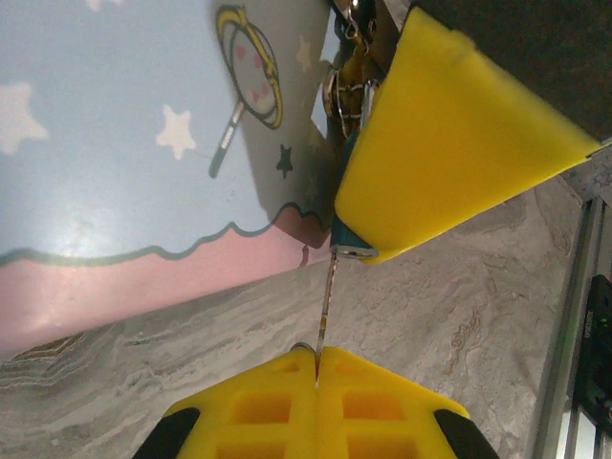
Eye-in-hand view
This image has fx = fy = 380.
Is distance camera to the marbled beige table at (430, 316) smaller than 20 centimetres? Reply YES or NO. NO
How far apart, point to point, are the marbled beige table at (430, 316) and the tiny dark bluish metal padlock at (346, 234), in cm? 24.1 centimetres
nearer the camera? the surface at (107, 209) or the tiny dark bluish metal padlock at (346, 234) the surface at (107, 209)
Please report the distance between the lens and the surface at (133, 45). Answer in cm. 4.5 centimetres
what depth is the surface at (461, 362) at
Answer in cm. 28.5 centimetres
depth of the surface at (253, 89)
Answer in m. 0.063 metres
